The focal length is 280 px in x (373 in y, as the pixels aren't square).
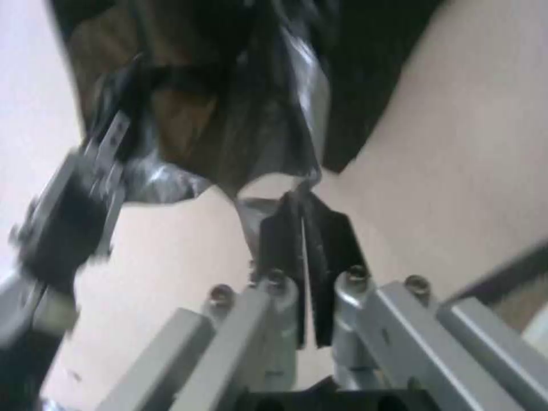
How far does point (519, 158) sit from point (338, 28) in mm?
312

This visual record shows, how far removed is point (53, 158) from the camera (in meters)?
0.456

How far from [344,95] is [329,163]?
0.260 feet

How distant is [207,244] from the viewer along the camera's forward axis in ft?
1.800

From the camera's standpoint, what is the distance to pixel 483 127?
0.371m

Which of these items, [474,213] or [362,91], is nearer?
[362,91]

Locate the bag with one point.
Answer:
(269,103)

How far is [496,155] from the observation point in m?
0.390

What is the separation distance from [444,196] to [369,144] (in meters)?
0.147

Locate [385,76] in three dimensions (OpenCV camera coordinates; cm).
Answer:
(12.3, -10.7, 30.8)

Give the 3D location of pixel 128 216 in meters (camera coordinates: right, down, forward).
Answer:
(-0.280, 0.017, 0.529)

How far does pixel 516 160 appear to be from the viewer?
39.0 cm

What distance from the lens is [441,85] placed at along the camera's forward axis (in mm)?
349

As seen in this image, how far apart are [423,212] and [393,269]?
11.6cm

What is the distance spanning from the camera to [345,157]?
1.204 ft

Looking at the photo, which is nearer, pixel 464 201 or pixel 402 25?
pixel 402 25

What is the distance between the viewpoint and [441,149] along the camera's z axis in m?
0.394
